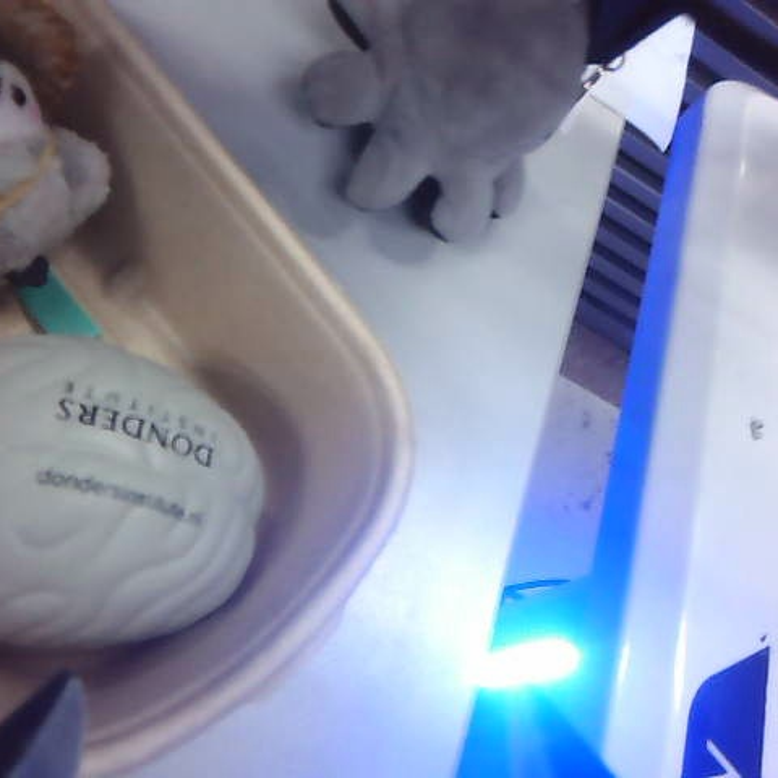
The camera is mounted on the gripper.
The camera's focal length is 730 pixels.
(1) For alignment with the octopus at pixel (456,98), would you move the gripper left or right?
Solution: right
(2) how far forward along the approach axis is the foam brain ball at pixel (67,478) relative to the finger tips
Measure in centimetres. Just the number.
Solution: 3.9
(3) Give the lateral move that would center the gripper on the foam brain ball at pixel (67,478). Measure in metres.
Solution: left 0.042
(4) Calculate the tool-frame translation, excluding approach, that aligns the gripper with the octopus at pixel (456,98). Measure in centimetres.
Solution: right 3.3 and up 5.1
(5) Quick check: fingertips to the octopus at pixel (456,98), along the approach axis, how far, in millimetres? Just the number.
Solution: 155
